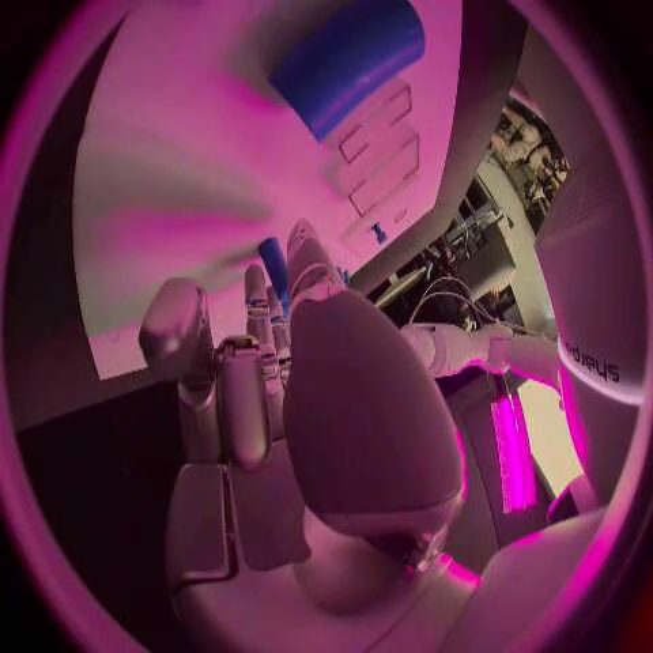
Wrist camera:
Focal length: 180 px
The estimated depth of pixel (x=229, y=204) from the camera is 9.4 centimetres.
Pixel (x=219, y=308) is at a depth of 18.1 centimetres.
For pixel (x=200, y=182) versus pixel (x=430, y=197), closer to the camera is pixel (x=200, y=182).
Out of pixel (x=461, y=338) and pixel (x=431, y=143), the one further from the camera is pixel (x=461, y=338).
The distance between the camera and pixel (x=161, y=260) comes out to 8.8 centimetres.
